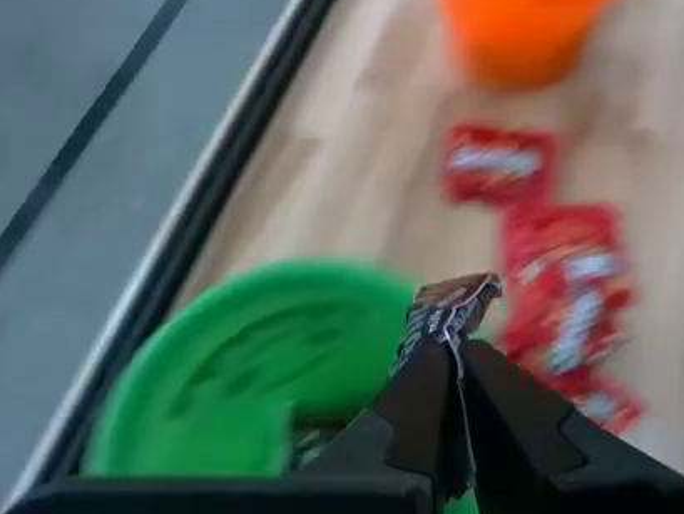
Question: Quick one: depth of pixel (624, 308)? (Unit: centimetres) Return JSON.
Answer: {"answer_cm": 32.6}

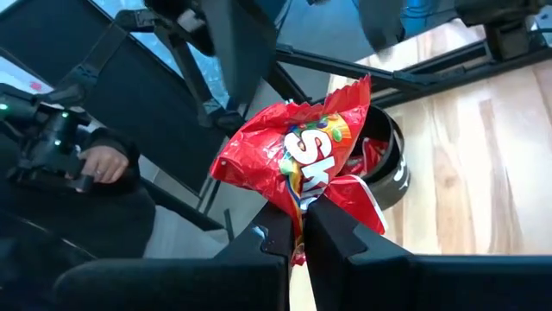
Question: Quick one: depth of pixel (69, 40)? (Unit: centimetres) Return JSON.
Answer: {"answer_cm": 169.9}

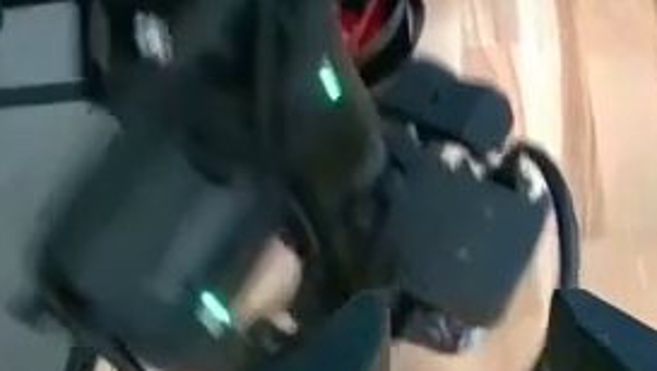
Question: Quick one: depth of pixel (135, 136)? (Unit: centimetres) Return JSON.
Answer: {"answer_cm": 22.9}

